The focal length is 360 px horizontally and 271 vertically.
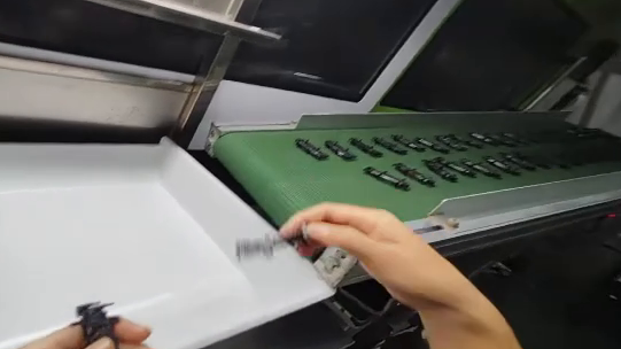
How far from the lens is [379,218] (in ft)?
0.982

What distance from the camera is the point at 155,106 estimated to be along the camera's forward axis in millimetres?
668

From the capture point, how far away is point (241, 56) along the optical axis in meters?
1.142

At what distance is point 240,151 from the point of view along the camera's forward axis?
0.591 m

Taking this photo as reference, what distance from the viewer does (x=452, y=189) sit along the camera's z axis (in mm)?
669

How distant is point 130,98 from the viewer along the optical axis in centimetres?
62.3

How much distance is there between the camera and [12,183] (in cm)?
44.4

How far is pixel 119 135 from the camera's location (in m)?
0.649
